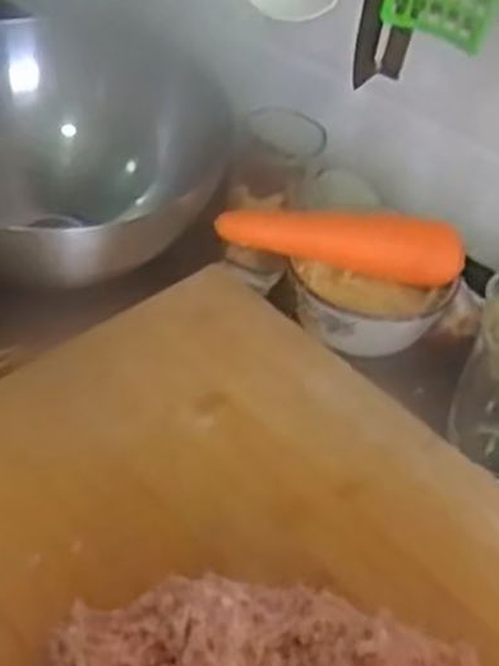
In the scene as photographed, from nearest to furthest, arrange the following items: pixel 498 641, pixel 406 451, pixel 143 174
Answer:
pixel 498 641 < pixel 406 451 < pixel 143 174

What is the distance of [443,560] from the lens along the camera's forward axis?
0.57 metres

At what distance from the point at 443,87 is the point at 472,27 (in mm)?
127

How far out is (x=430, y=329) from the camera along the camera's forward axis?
700 millimetres

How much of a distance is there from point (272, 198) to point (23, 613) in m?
0.37

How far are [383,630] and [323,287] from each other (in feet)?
0.89

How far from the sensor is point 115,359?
631mm

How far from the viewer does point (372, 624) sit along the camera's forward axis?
0.49 meters

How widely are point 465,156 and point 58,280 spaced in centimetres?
32.3

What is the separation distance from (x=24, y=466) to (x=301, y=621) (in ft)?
0.66

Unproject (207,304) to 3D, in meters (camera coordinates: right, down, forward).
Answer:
(-0.032, -0.021, 0.685)

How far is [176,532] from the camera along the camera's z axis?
0.56 m

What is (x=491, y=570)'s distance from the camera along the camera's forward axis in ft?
1.88

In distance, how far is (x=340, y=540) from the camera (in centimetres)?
57.6

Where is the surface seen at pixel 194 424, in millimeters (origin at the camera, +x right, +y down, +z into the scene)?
(-37, 61, 619)

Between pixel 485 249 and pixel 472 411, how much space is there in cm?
15.9

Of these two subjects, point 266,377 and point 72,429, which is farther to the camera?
point 266,377

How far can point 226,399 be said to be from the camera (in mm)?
638

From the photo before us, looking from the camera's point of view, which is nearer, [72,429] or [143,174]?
[72,429]

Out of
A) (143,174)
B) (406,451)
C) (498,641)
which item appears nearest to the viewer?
(498,641)

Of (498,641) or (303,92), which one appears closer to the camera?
(498,641)

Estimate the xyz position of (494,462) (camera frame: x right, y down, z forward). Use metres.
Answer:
(0.170, 0.091, 0.674)

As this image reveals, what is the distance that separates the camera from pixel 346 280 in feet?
2.25
